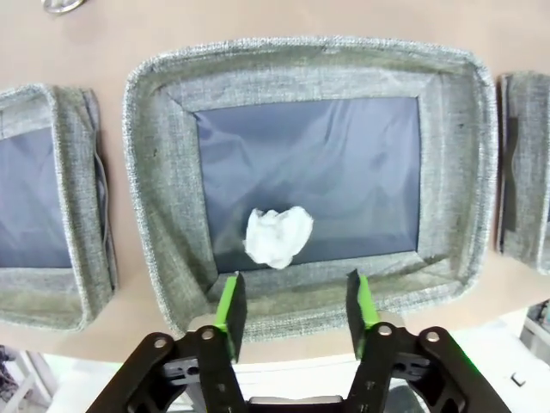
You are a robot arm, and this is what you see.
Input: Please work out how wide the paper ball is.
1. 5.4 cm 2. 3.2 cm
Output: 1. 5.4 cm
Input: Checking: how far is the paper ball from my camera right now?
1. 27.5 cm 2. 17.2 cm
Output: 1. 27.5 cm
